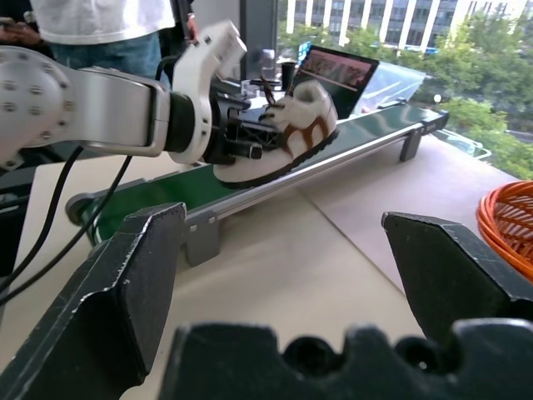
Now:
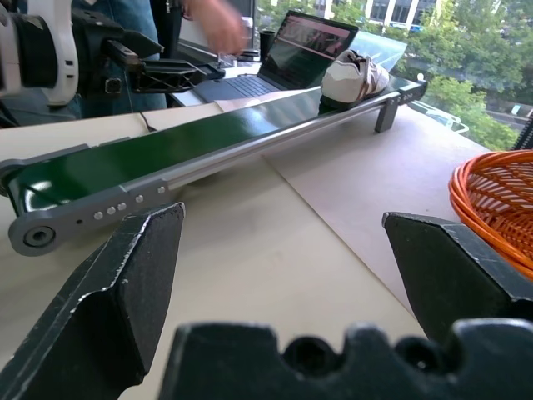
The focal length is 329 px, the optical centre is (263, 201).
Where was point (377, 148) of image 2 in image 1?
[403, 177]
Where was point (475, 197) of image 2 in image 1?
[502, 225]
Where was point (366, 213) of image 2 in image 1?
hidden
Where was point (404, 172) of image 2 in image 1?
[430, 200]
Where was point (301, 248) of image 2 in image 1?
[338, 275]
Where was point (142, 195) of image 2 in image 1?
[196, 225]
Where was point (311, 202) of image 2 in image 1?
[344, 231]
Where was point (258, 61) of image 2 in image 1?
[280, 90]
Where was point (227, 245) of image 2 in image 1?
[270, 272]
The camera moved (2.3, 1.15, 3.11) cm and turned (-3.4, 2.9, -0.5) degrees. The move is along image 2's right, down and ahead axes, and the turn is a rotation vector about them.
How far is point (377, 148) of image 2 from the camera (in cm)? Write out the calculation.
Match in image 1: (403, 177)
Lens distortion: small
With the camera's turn undone = (403, 177) rotated by (3.4, -2.9, 0.5) degrees = (385, 159)
Parallax in y = 159 - 148 = 11 px
Pixels from centre = 159 - 201 = -42 px
Depth = (focal length × move down - pixels from centre × move ahead) / parallax = (329 × 1.15 - (-42) × 3.11) / 11 = (378.35 - (-130.62)) / 11 = 508.97 / 11 = 46.3 cm
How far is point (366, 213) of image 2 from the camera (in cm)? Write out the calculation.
Match in image 1: hidden, so can't triangulate
Depth by eye ≈ 35.2 cm
